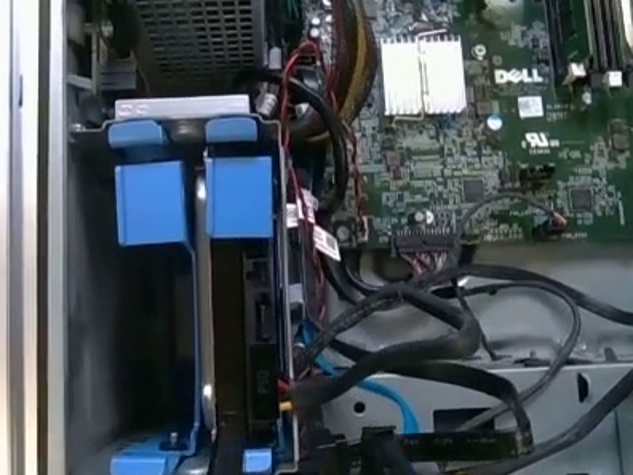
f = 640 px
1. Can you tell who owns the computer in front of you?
No, I can't tell from the photo.
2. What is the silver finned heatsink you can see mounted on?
The silver heatsink is mounted on the green circuit board.
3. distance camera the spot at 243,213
8.0 inches
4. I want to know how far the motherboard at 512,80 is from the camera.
14.5 inches
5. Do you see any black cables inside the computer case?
Yes, there are several.
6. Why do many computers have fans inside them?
Fans move air through the computer to carry heat away from its parts.
